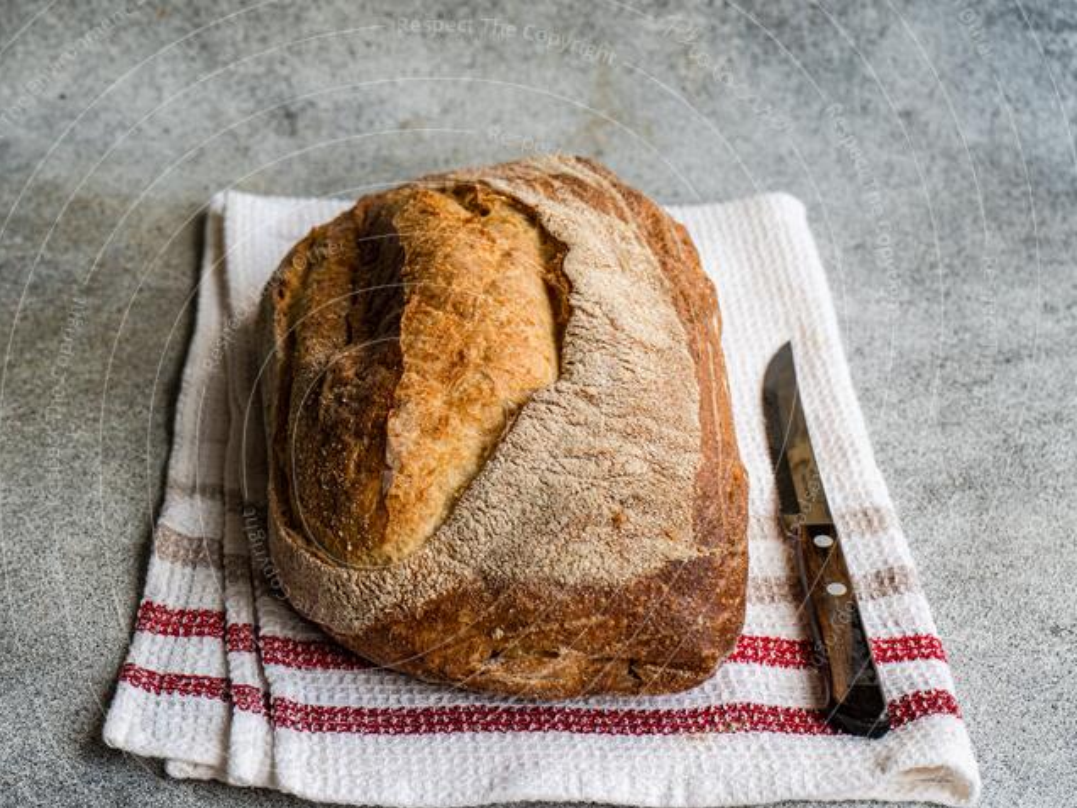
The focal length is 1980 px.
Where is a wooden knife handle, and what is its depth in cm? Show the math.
Position in the image: (839, 634)
Edges: (810, 524), (866, 736)
Size in pixels = sqrt((866 - 810)^2 + (736 - 524)^2) = 219 px
Actual size: about 10.0 cm
Distance from the camera = focal length * actual size / size in pixels = 1980 * 10.0 / 219 = 90.4 cm
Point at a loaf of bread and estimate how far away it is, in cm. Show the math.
Position in the image: (507, 437)
Edges: (405, 188), (608, 691)
Size in pixels = sqrt((608 - 405)^2 + (691 - 188)^2) = 542 px
Actual size: about 24.1 cm
Distance from the camera = focal length * actual size / size in pixels = 1980 * 24.1 / 542 = 88.0 cm
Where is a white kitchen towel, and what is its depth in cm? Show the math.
Position in the image: (510, 749)
Edges: (151, 586), (930, 614)
Size in pixels = sqrt((930 - 151)^2 + (614 - 586)^2) = 780 px
Actual size: about 35.2 cm
Distance from the camera = focal length * actual size / size in pixels = 1980 * 35.2 / 780 = 89.4 cm
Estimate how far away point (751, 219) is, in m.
1.11
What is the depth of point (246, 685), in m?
0.89
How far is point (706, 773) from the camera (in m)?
0.87
